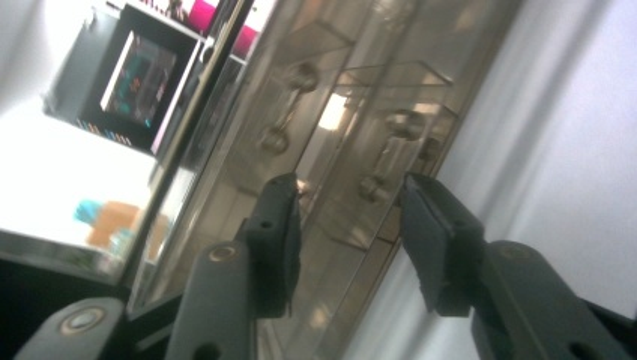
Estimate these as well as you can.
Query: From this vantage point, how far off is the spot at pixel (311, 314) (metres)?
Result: about 0.156 m
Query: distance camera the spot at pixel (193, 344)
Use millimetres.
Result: about 48 mm
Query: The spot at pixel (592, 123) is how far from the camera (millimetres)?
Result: about 112 mm
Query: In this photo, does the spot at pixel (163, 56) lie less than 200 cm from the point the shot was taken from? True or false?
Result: true
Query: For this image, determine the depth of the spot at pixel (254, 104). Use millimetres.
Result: about 119 mm
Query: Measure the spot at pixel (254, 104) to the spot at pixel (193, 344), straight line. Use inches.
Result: about 3.5 in
